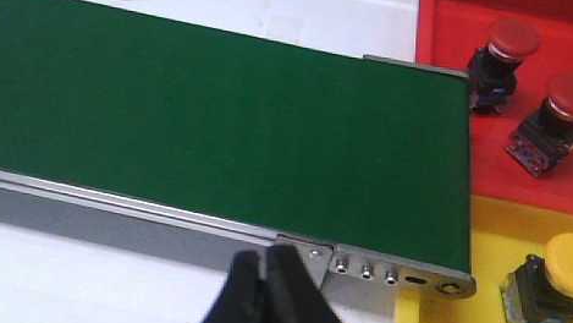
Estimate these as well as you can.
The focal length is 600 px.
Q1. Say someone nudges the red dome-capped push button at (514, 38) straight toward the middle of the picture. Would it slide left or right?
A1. left

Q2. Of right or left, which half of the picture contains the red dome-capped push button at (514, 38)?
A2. right

